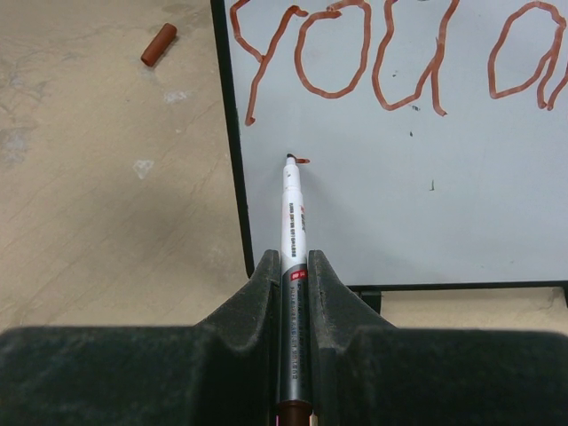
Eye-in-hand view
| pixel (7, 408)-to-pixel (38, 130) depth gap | 298 mm |
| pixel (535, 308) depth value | 275 mm |
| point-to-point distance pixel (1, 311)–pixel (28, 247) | 49 mm |
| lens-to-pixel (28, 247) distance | 297 mm |
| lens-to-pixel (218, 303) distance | 282 mm |
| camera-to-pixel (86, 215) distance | 305 mm |
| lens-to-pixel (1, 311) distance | 283 mm |
